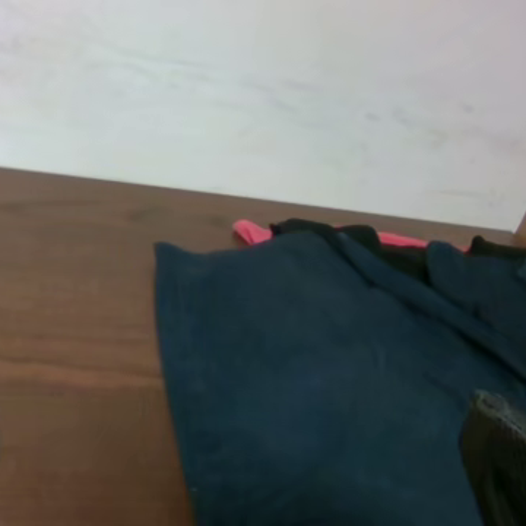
> Left or right of the claw is the navy fabric located at <332, 357>?
I'd say right.
> how far do the fingers have to go forward to get to the navy fabric located at <332, 357>
Report lengths in inches.
I'd say 8.8 inches.
